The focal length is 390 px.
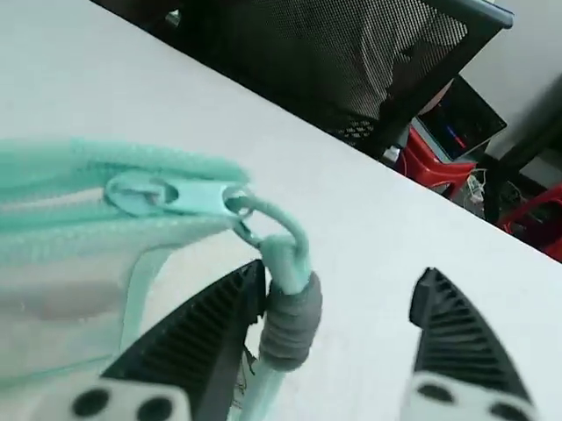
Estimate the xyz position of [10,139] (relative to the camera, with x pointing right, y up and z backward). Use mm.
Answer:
(-218, 56, -309)

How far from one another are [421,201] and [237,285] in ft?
1.393

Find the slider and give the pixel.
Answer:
[168, 193]

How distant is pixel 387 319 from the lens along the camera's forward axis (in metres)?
0.361

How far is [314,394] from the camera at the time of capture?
29.2 cm

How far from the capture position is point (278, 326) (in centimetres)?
12.8

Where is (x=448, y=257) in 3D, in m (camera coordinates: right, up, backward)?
(0.180, -0.053, -0.455)

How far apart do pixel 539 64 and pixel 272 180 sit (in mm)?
1712

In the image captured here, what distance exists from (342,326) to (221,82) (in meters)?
0.313

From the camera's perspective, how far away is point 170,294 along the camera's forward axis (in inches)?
11.48

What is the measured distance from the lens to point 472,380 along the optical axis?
3.20 inches

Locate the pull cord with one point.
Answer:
(285, 249)

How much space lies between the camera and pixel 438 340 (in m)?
0.094

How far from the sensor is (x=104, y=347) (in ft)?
0.848

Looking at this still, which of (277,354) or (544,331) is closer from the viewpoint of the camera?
(277,354)

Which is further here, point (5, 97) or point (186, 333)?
point (5, 97)

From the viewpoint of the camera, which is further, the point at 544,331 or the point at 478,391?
the point at 544,331

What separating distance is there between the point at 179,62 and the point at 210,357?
435 millimetres

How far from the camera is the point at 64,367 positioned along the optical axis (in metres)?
0.244
